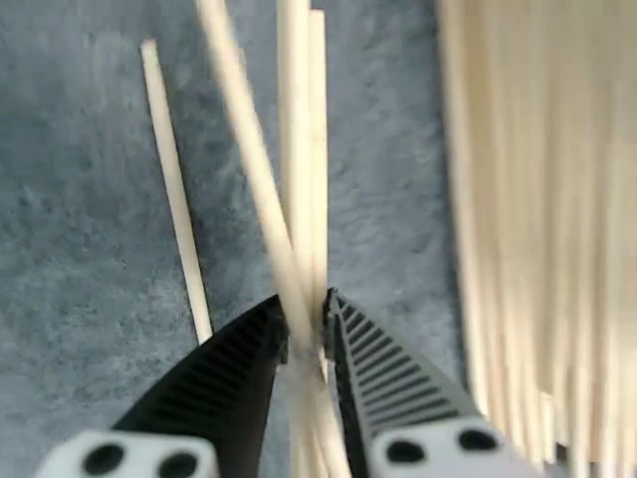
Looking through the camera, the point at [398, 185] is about 14 centimetres away.
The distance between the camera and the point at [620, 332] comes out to 15 centimetres.
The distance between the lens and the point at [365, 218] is 15 centimetres.
